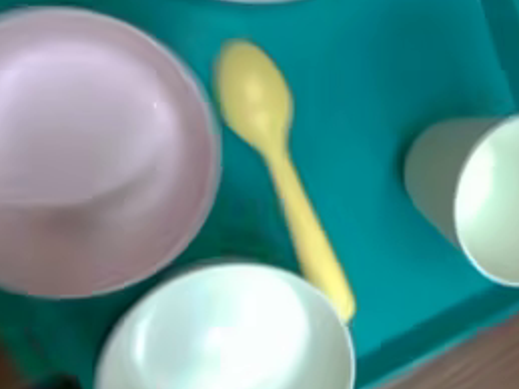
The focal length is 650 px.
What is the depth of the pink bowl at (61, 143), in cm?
27.1
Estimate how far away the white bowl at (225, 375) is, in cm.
30.0
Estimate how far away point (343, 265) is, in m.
0.36
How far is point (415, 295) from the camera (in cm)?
37.9
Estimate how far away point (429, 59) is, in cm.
34.8
